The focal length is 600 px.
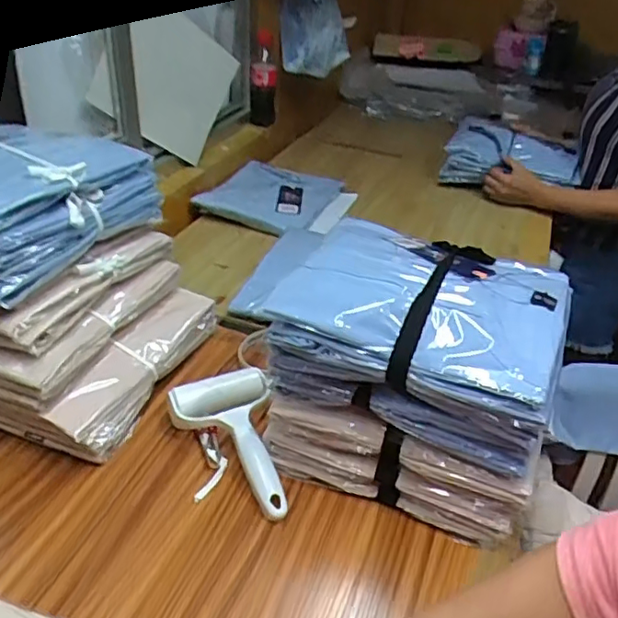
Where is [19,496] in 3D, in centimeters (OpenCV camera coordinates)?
(-29.6, 19.2, 61.5)

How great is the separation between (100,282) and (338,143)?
938 millimetres

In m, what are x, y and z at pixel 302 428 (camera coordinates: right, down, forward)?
(-0.007, 0.120, 0.603)

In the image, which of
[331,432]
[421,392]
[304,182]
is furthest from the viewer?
[304,182]

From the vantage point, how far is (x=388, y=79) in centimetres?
171.2

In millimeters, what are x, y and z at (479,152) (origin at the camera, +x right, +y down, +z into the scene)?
(346, -318, 1219)

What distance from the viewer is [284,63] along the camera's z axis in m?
1.268

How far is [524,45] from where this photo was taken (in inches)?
67.99

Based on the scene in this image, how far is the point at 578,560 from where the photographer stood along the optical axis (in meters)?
0.355

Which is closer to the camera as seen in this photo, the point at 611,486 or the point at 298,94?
the point at 611,486

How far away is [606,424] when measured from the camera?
0.985 metres

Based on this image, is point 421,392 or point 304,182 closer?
point 421,392

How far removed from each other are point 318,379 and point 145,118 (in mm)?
941

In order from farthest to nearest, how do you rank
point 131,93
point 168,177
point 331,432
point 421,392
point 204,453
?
point 168,177 > point 131,93 > point 204,453 > point 331,432 > point 421,392

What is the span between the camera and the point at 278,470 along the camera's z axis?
0.635m

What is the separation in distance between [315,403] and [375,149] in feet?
3.353

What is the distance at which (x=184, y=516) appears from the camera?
1.945ft

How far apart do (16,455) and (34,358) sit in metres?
0.122

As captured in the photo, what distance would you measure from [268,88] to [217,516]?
96.6 cm

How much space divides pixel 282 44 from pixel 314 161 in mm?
308

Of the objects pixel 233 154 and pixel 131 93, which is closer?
pixel 131 93

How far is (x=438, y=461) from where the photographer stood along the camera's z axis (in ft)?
1.821

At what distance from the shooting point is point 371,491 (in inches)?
24.22
